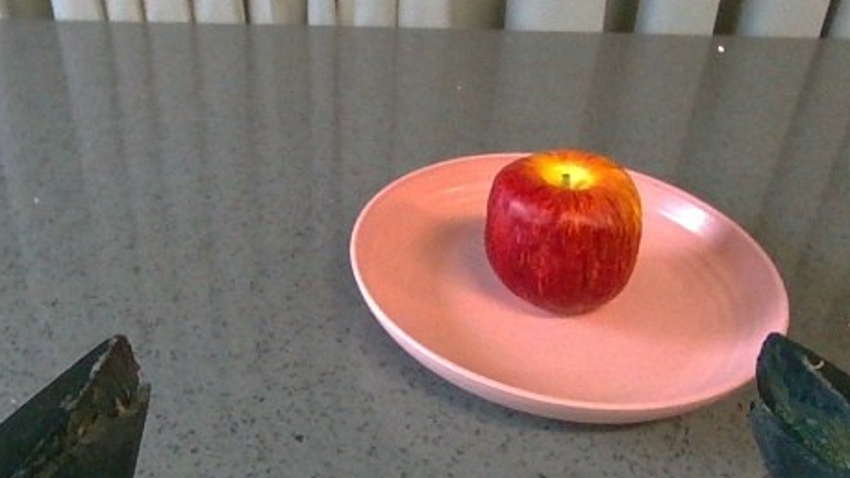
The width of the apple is 66 millimetres.
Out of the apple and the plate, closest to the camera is the apple.
